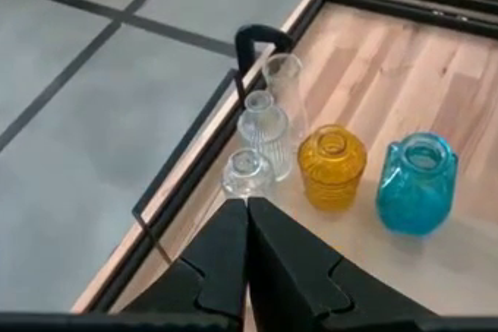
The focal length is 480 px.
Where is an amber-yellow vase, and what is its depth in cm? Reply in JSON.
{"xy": [331, 151], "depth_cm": 49.1}
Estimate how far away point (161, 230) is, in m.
0.629
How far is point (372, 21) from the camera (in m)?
0.801
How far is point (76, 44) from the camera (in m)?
2.322
